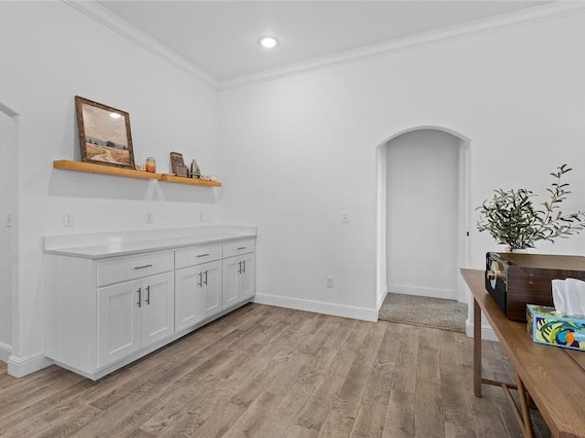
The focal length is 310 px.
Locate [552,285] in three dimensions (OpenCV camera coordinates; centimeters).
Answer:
(92, 23, 113)

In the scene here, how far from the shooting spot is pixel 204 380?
2.26 meters

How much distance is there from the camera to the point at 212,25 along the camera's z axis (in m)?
3.04

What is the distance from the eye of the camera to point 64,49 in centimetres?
253

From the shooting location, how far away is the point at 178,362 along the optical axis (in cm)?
252

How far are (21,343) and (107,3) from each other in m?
2.88

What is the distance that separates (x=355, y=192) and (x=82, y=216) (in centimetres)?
270

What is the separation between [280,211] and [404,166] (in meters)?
1.98

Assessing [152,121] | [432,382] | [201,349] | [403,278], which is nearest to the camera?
[432,382]

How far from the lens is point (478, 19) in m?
3.02

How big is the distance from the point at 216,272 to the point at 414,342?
2.07 metres

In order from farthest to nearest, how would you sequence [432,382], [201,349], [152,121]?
[152,121] → [201,349] → [432,382]

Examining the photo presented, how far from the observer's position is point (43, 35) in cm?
240

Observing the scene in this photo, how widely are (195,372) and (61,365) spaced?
103cm

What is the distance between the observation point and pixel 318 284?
12.4ft

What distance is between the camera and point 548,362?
943 mm

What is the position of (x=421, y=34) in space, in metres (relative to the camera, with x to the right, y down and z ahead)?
(1.32, -1.89, 3.25)

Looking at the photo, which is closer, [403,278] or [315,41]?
[315,41]

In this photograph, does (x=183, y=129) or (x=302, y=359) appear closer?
(x=302, y=359)

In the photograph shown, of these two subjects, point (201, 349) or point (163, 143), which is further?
point (163, 143)

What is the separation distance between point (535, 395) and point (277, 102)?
12.5ft

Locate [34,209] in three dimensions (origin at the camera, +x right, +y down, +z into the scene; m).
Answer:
(-1.96, -0.07, 2.33)

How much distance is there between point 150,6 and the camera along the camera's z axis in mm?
2747
